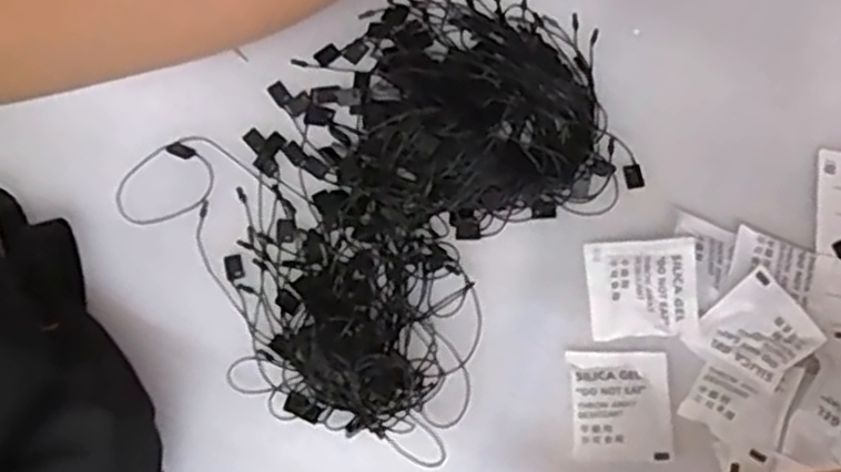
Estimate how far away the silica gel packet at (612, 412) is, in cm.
31.3
